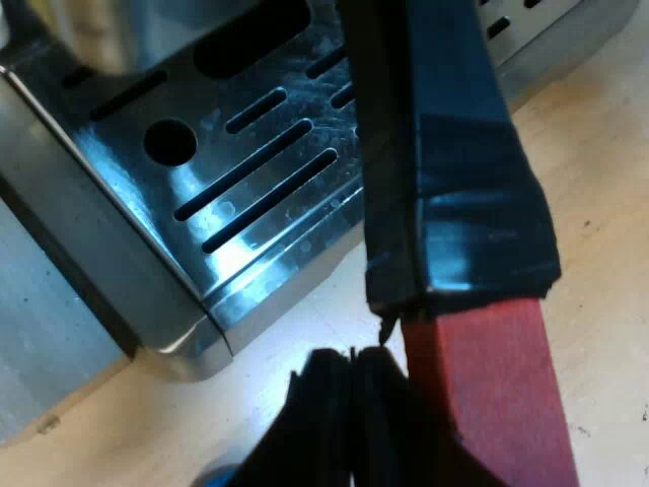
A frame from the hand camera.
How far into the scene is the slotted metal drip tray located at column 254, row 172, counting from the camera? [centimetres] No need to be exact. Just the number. 24
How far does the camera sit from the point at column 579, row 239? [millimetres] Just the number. 331
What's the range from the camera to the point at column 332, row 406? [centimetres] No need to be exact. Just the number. 8
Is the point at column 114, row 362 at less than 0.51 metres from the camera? Yes
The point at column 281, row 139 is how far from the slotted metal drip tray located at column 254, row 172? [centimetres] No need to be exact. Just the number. 2
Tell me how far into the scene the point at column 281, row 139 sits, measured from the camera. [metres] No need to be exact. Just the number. 0.24
